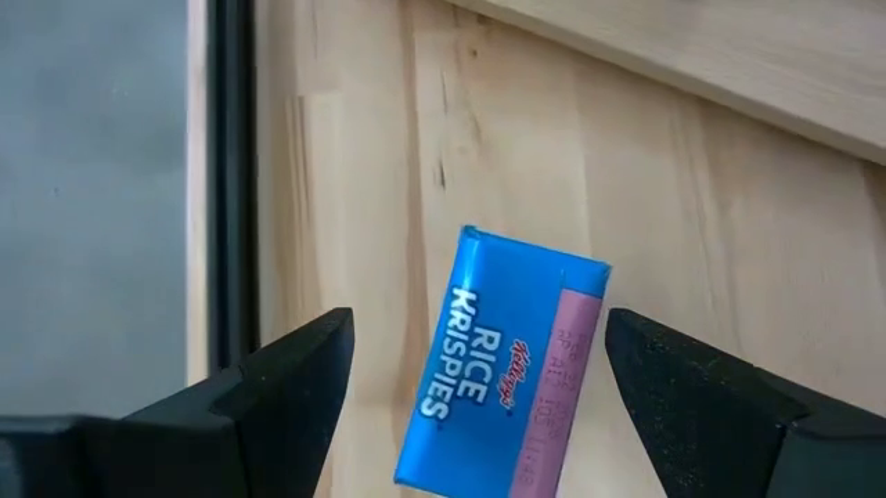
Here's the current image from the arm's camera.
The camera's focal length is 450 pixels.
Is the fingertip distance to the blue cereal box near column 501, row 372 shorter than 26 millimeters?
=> yes
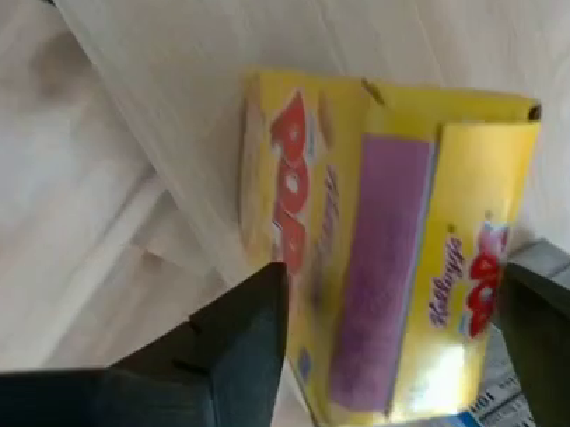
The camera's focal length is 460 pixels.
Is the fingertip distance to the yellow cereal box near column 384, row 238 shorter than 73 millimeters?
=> yes
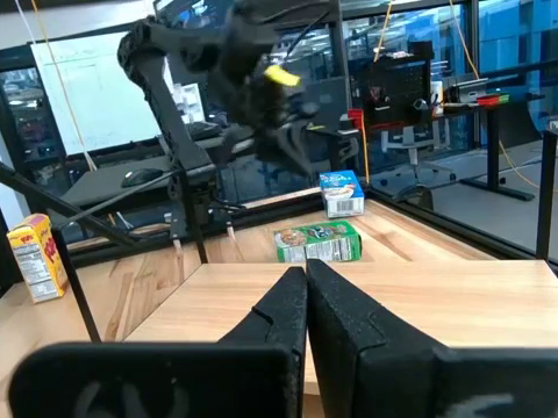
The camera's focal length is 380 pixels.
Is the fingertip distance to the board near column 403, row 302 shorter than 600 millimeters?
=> yes
